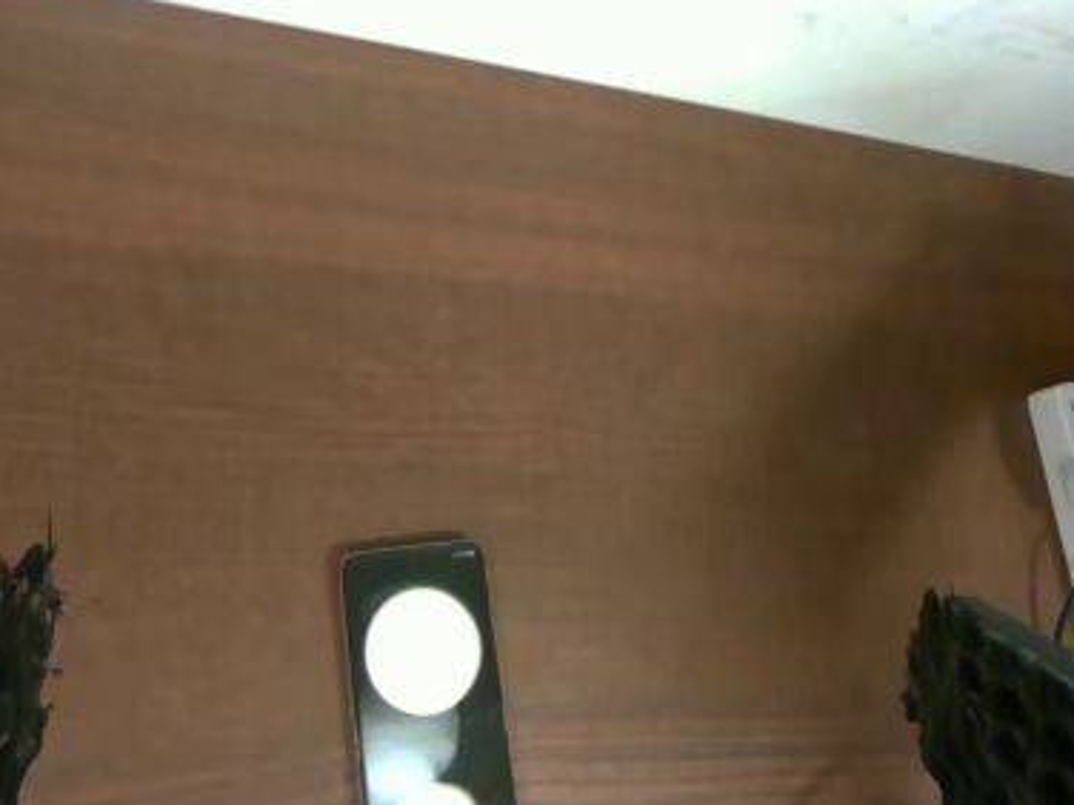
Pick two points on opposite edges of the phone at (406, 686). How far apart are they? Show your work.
Real span ≈ 7.0 cm
Opposite edges: (354, 692), (499, 677)
Apparent span = √((499 − 354)² + (692 − 677)²) = 146 px
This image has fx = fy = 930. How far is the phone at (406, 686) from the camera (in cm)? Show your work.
Distance = focal length × real span / apparent span = 930 × 7.0 / 146 = 44.6 cm
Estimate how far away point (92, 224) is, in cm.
45.9
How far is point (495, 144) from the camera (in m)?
0.565
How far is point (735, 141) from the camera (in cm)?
63.9
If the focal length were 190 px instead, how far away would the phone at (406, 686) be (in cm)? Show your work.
Distance = focal length × real span / apparent span = 190 × 7.0 / 146 = 9.1 cm
